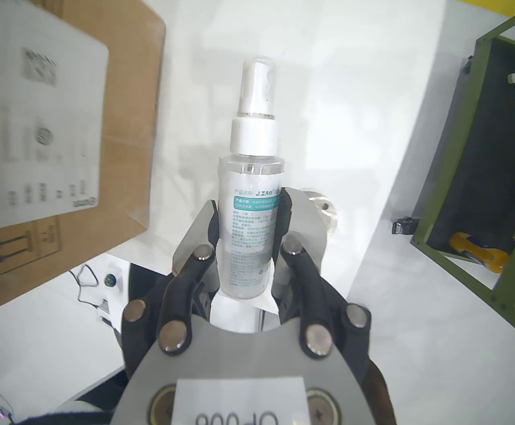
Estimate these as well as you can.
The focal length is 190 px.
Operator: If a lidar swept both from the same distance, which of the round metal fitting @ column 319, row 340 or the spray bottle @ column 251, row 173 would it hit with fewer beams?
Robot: The round metal fitting
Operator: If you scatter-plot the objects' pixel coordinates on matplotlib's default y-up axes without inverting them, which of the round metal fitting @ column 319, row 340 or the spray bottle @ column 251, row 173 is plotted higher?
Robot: The round metal fitting
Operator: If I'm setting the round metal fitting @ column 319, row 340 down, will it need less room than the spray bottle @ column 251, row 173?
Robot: Yes
